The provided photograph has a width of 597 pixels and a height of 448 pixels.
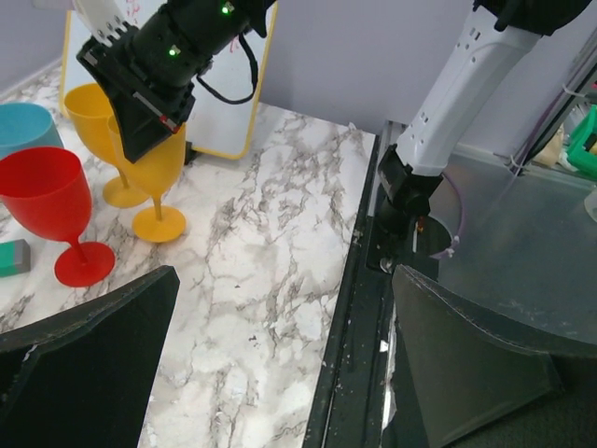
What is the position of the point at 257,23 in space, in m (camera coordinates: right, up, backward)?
(-0.037, 0.173, -0.306)

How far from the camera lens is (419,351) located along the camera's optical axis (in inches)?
4.70

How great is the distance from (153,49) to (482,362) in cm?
33.9

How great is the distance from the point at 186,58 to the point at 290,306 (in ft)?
1.08

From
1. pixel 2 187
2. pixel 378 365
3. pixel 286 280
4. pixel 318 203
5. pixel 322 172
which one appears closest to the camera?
pixel 2 187

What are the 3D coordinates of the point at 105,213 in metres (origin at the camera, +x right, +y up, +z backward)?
(-0.302, 0.024, -0.560)

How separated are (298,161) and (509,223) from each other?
41.1 centimetres

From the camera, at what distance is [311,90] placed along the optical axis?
0.81 meters

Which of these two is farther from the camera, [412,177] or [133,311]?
[412,177]

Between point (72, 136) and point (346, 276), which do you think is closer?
point (346, 276)

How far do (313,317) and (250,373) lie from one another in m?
0.11

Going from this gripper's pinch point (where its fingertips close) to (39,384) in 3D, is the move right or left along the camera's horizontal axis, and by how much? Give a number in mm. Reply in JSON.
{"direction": "left", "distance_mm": 45}

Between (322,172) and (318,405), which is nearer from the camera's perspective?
(318,405)

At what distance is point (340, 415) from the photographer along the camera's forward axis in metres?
0.42

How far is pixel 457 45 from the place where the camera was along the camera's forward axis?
0.41 meters

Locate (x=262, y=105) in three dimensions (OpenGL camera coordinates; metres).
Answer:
(-0.086, 0.273, -0.808)

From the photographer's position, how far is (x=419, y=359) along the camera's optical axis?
119mm

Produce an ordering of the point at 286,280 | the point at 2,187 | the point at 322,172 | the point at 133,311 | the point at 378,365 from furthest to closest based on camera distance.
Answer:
the point at 322,172 > the point at 286,280 > the point at 378,365 > the point at 2,187 > the point at 133,311

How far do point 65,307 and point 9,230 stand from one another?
6.48 inches

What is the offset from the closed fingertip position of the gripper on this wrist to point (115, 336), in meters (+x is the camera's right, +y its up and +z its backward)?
(-0.044, -0.011, 0.050)

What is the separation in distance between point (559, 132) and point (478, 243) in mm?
382

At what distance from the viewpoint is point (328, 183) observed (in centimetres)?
67.6

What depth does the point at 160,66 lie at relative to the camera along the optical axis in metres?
0.32

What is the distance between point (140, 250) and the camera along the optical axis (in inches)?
20.74

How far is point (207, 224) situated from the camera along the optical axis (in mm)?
575

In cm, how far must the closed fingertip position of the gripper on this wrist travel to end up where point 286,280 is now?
38.7

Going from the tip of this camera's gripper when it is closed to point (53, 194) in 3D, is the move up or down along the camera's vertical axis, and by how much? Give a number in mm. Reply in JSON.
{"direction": "up", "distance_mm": 53}
